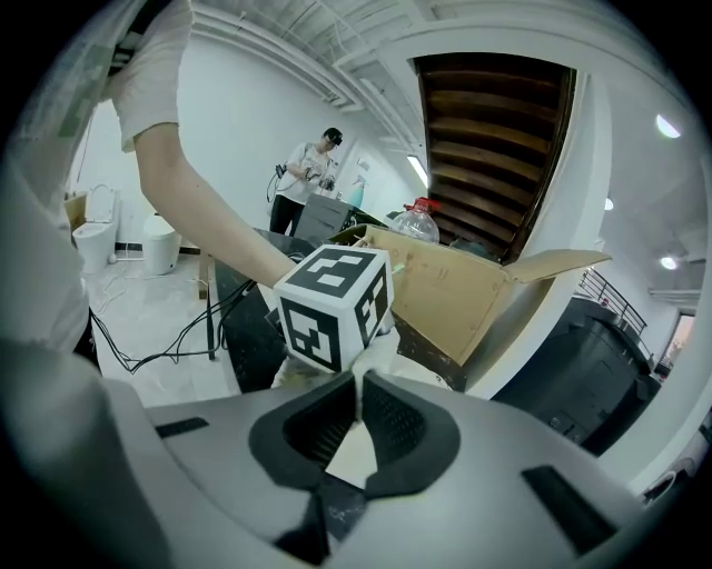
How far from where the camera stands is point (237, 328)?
22.3 cm

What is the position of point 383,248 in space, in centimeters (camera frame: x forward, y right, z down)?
(59.7, 8.7, -14.6)

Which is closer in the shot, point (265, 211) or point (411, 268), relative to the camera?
point (411, 268)

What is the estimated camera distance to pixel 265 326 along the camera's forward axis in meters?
0.257

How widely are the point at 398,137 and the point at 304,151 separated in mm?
1695

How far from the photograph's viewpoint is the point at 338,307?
3.35 inches

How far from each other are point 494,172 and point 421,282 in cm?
182.8

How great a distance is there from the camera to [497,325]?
0.717 m

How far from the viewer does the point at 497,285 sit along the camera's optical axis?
1.134 feet

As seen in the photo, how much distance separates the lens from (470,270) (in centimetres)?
39.2

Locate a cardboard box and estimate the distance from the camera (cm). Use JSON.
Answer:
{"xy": [467, 295], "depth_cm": 40.4}

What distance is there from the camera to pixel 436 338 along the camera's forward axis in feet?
1.597

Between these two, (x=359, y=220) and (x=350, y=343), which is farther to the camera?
(x=359, y=220)

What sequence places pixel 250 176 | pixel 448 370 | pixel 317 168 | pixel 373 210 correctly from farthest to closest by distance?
1. pixel 373 210
2. pixel 250 176
3. pixel 317 168
4. pixel 448 370

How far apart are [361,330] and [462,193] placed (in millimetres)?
2379

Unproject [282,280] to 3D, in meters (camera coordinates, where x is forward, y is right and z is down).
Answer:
(0.113, -0.055, -0.006)

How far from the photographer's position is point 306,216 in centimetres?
118.1

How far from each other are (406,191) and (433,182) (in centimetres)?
177.9
